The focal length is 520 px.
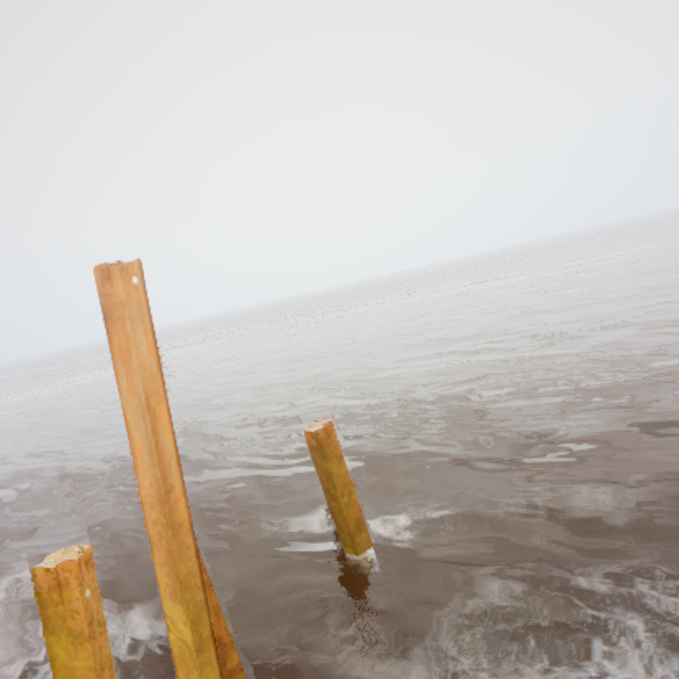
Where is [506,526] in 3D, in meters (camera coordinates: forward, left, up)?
(10.80, -3.23, -3.74)

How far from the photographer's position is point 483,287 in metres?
82.1

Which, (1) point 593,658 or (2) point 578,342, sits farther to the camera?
(2) point 578,342

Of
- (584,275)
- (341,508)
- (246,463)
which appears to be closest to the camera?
(341,508)

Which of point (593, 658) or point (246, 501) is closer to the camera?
point (593, 658)

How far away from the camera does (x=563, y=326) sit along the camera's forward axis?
32697 mm

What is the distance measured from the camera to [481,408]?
757 inches

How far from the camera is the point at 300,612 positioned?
899 centimetres

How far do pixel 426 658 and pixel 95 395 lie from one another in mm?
49565

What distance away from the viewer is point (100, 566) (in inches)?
473

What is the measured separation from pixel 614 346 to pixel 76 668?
82.6 feet

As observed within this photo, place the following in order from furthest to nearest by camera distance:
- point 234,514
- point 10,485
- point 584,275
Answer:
point 584,275 → point 10,485 → point 234,514

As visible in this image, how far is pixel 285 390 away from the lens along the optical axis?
30.7m

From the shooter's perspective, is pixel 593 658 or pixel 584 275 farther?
pixel 584 275

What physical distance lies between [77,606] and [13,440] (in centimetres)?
3512

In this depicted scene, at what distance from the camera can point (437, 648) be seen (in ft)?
25.1

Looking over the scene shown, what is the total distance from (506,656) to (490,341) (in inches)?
1054

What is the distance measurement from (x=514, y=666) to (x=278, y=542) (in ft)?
19.4

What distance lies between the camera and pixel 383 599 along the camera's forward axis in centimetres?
900

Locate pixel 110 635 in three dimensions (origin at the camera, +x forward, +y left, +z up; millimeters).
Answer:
(9161, 4287, -5540)

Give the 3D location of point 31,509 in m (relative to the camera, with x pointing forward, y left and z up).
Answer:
(17.43, 11.07, -6.15)

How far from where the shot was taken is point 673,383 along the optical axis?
17870mm

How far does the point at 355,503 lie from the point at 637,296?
35.9 metres
